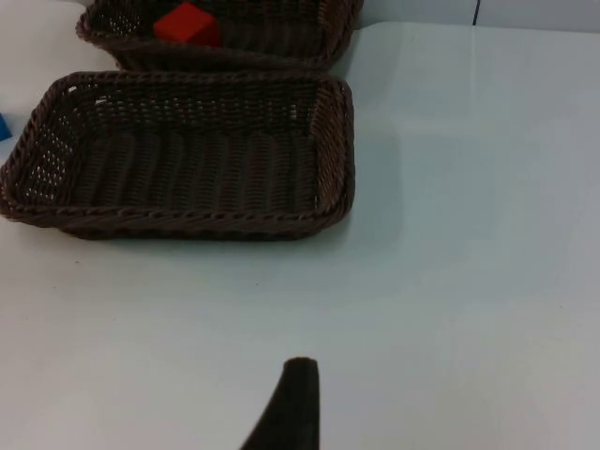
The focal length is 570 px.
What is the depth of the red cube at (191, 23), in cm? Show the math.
Real size ≈ 6.3 cm
Edges: (159, 19), (218, 27)
Size in pixels = √((218 − 159)² + (27 − 19)²) = 60 px
Distance from the camera = focal length × real size / size in pixels = 570 × 6.3 / 60 = 59.9 cm
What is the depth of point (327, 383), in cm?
41.6
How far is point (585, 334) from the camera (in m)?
0.434
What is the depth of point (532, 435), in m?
0.386
